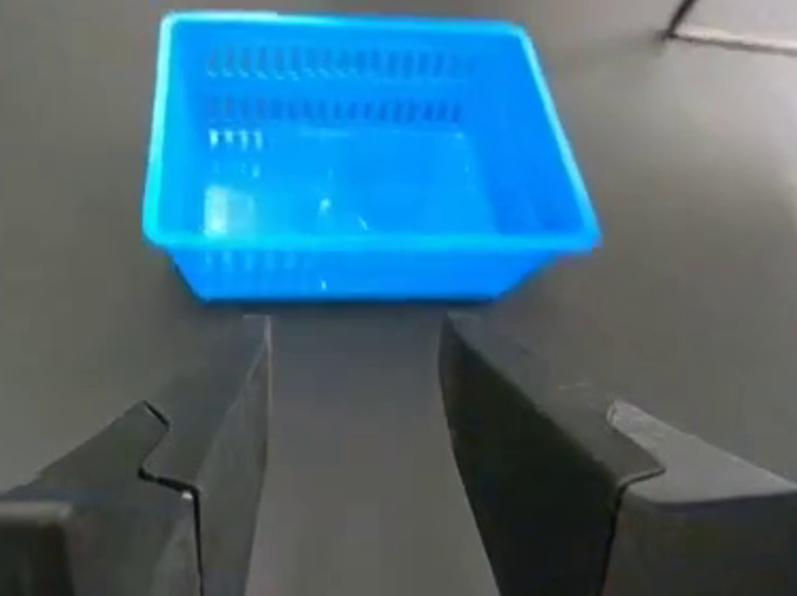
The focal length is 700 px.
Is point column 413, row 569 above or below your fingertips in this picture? Below.
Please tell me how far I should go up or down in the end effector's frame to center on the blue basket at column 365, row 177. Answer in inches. Down 1.2 inches.
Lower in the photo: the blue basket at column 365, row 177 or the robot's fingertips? The robot's fingertips.
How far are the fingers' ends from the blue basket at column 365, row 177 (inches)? Roughly 8.2 inches.
